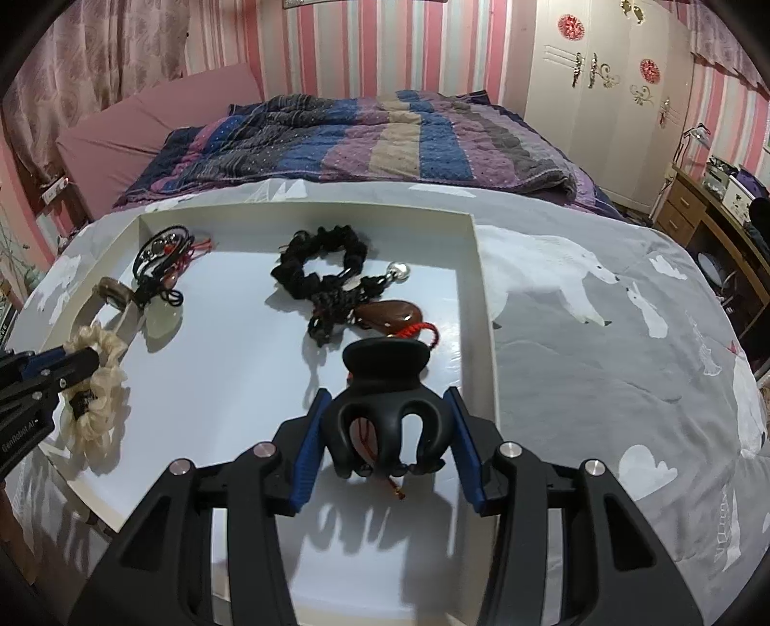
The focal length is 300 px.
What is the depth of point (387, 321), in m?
0.168
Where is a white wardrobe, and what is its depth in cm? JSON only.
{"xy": [597, 116], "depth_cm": 140.9}
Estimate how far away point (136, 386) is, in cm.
14.2
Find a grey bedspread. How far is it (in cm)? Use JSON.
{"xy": [621, 361], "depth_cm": 16.0}
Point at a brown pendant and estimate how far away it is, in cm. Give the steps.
Location: (386, 316)
Endpoints: (354, 322), (421, 312)
Size in the image = √((421 - 354)² + (322 - 312)²) = 68 px
True size ≈ 3.9 cm
Depth = focal length · true size / size in the image = 300 · 3.9 / 68 = 17.2 cm
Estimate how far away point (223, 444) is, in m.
0.128
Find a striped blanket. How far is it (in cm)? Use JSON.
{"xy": [410, 136], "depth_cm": 107.4}
